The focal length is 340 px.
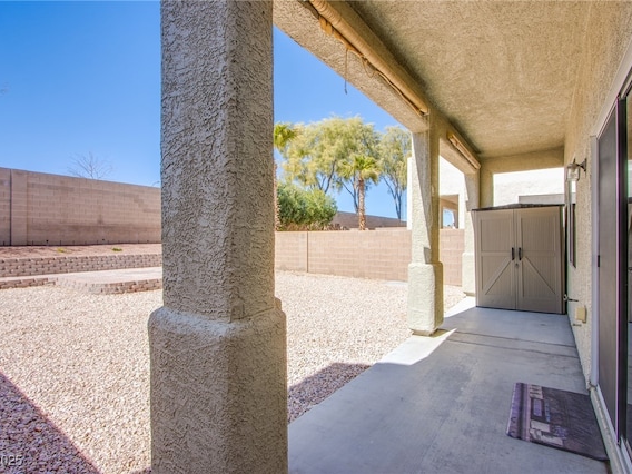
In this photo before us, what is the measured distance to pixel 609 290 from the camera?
2242 mm

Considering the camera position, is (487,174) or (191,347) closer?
(191,347)

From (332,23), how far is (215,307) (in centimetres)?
241

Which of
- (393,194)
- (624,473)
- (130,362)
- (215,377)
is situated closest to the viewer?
(215,377)

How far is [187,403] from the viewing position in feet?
4.42

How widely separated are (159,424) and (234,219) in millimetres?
957

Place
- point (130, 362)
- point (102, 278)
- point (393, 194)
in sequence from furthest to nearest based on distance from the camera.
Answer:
point (393, 194)
point (102, 278)
point (130, 362)

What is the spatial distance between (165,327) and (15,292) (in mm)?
9684

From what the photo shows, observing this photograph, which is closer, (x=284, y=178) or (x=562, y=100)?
(x=562, y=100)

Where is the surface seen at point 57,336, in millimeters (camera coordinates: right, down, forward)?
(-3769, 1449, 4939)

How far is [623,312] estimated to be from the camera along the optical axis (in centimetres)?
187

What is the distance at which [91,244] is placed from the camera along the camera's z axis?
47.3 feet

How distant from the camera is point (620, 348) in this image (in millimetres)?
1916

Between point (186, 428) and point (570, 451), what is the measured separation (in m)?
2.38

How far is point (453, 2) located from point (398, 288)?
7.56 meters

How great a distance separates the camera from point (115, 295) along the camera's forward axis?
8146 mm

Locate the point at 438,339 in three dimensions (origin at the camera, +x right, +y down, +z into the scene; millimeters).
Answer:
(1644, 1378, 4548)

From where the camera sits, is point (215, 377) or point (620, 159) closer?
point (215, 377)

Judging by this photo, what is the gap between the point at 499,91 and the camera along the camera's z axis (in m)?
4.38

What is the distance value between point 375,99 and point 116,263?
467 inches

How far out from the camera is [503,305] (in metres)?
6.61

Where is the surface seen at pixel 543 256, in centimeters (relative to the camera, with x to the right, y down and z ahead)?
(417, 36, 623)

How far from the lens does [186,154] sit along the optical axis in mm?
1412
